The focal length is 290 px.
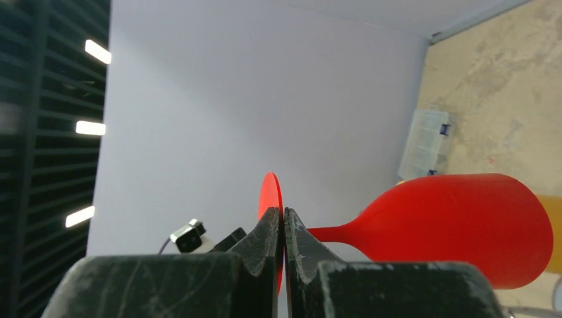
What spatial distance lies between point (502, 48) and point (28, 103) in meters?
2.57

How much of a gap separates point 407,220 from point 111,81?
0.89 m

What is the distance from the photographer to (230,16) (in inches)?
32.14

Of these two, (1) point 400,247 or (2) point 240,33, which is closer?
(1) point 400,247

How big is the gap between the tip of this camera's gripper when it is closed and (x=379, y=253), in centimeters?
6.7

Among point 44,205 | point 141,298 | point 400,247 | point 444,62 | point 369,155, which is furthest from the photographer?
point 44,205

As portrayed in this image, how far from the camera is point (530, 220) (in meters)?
0.16

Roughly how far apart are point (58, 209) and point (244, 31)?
2.62 meters

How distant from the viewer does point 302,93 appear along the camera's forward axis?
0.87 m

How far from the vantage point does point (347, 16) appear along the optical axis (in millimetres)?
843

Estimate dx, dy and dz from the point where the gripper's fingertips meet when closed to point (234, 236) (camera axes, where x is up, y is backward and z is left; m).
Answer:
(-0.104, -0.361, 0.089)

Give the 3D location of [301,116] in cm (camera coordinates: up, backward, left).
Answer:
(14.0, -87.6, -4.7)

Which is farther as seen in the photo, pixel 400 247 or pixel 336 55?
pixel 336 55

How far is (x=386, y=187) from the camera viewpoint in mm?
937

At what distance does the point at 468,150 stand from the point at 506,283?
1.880ft

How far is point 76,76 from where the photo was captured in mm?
2445

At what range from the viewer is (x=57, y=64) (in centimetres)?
219.0

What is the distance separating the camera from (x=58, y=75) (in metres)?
2.19

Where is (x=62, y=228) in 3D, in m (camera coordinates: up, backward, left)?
(-0.592, -2.553, 2.010)

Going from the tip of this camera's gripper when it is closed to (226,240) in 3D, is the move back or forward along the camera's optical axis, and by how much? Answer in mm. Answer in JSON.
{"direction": "forward", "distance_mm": 363}

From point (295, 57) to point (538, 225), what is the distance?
2.568ft

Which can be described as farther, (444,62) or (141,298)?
(444,62)

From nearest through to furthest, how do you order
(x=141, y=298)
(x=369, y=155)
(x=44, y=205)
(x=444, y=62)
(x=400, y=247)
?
(x=141, y=298) → (x=400, y=247) → (x=444, y=62) → (x=369, y=155) → (x=44, y=205)

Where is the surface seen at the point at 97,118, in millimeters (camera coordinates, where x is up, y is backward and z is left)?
(444, -2873, 1908)

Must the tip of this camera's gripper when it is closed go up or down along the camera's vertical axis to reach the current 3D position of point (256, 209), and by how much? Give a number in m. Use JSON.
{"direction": "down", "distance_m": 0.119}

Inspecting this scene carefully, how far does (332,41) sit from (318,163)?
1.219ft

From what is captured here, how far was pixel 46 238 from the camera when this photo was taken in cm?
234.7
